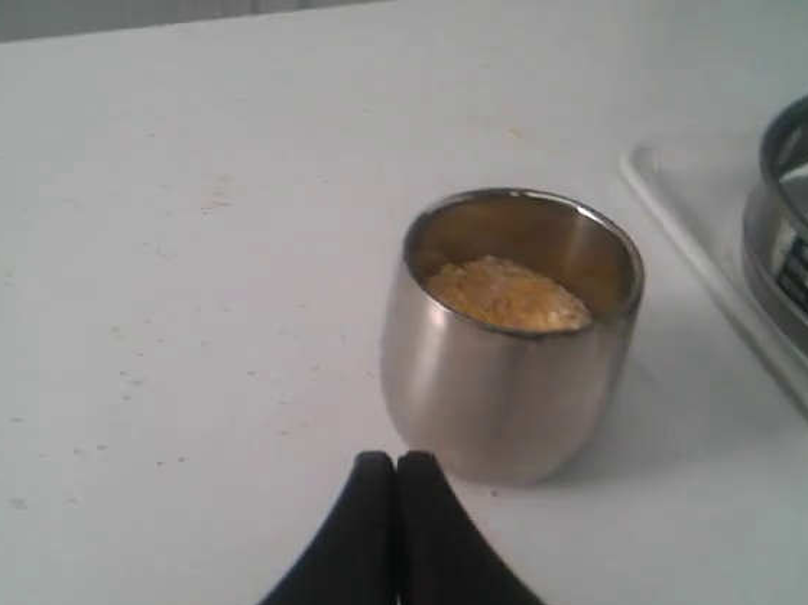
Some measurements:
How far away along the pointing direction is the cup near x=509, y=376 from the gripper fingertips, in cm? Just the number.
6.9
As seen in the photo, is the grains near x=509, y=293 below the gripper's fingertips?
no
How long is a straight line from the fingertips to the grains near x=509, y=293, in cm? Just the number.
11.9
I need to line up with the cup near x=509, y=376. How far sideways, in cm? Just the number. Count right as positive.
+3.2
